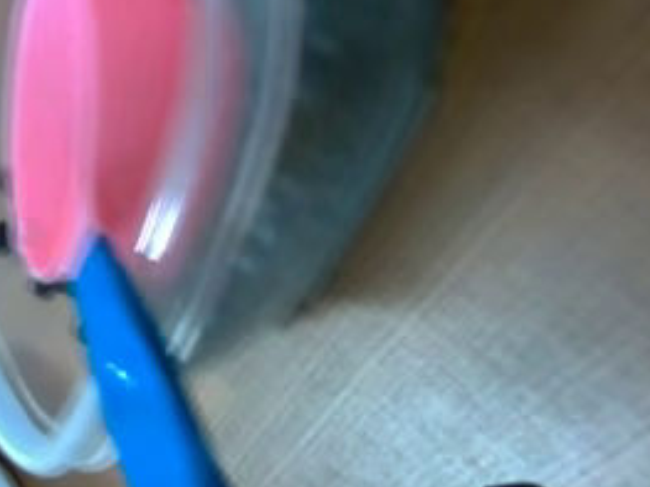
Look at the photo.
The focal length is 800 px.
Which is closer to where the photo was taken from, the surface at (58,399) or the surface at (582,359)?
That's the surface at (582,359).

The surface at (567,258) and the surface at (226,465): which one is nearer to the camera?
It's the surface at (567,258).

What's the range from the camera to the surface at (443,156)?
About 181 millimetres.

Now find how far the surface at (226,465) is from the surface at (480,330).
Around 112 millimetres, point to point.

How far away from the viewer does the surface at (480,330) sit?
About 181 millimetres.

